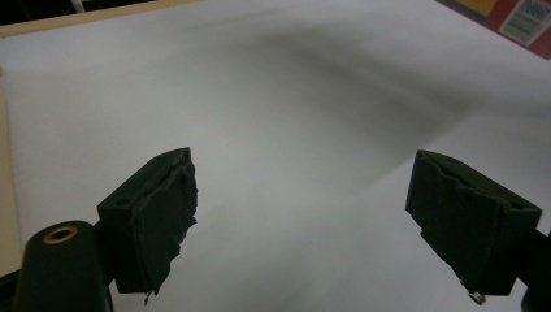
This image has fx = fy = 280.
In three-dimensional space, how far apart are point <378, 42> and point <533, 297>? A rough figure will do.

35 cm

What's the camera's distance to point <471, 284>? A rough figure will do.

7 cm or so.

Which of these is closer to the viewer: point <142, 219> or point <378, 42>?

That would be point <142, 219>.

What's the straight distance from point <471, 284> over to point <142, 219>? A rough figure will do.

Approximately 8 cm.

Say which is more distant from the camera: point <361, 40> or point <482, 247>.

That's point <361, 40>.

